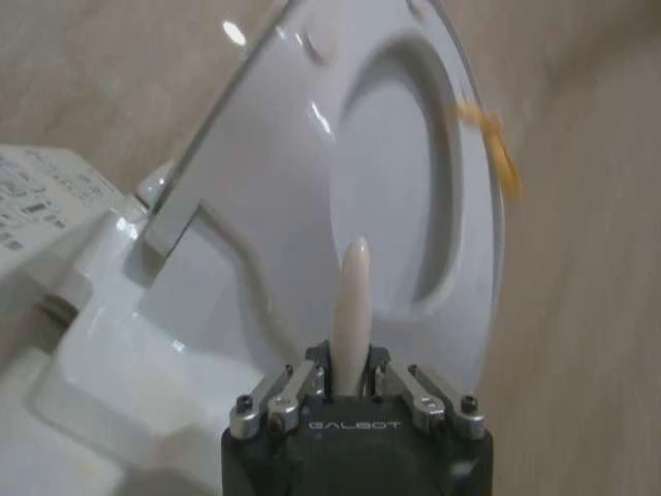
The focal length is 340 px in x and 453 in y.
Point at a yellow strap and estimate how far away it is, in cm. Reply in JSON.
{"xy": [471, 114], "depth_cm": 49.9}
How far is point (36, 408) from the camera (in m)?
0.223
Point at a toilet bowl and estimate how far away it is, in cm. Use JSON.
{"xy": [334, 144], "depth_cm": 33.5}
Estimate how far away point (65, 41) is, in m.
0.519
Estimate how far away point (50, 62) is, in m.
0.512
